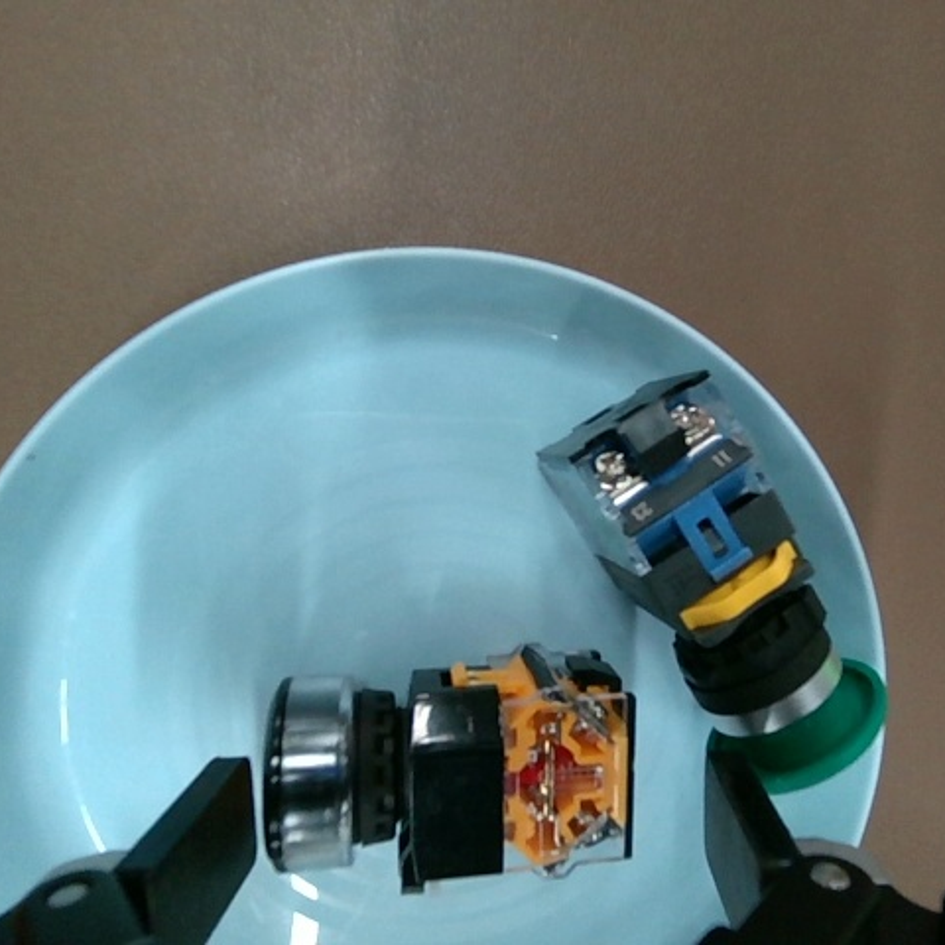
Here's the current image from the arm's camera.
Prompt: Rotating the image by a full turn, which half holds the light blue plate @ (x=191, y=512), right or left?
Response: Left

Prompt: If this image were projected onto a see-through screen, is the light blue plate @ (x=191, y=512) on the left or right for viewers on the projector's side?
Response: Left

